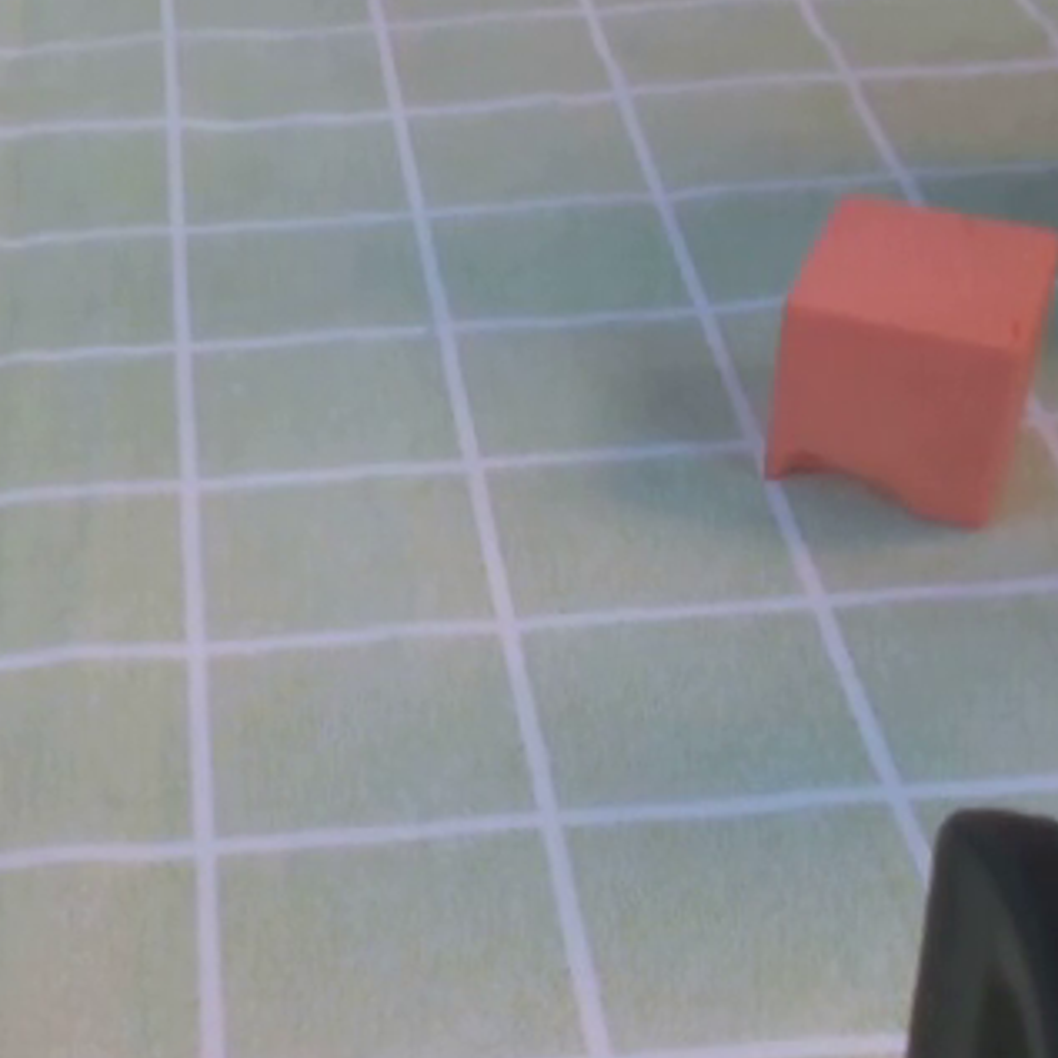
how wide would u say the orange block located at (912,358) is roughly 3.7 centimeters
